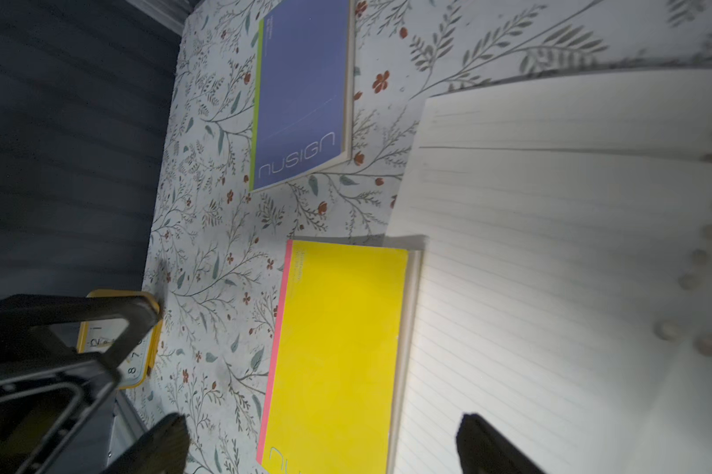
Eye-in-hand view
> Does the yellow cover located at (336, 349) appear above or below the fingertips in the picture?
Above.
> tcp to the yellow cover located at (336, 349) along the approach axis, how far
12.2 cm.
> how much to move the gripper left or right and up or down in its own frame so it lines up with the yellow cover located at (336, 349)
Right: 0.8 cm, down: 8.0 cm.
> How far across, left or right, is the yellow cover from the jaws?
Right: 0.8 cm.
